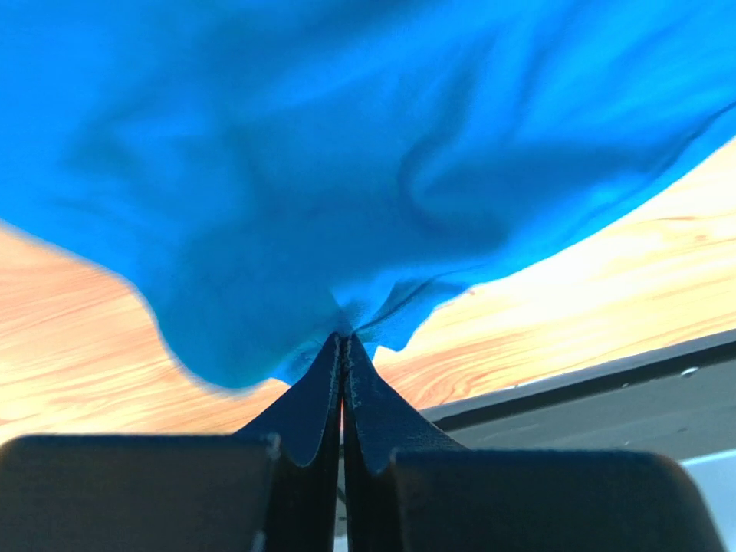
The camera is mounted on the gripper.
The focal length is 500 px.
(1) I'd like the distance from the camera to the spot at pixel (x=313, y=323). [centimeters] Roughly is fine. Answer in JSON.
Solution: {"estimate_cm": 17}
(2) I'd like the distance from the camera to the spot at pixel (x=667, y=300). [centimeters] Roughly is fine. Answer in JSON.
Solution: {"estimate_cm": 22}
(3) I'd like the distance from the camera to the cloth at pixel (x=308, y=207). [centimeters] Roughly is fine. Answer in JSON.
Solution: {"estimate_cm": 15}
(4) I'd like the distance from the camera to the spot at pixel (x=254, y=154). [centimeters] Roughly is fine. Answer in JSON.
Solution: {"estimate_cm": 14}
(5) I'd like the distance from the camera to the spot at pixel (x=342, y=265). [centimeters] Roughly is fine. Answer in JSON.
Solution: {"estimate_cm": 16}
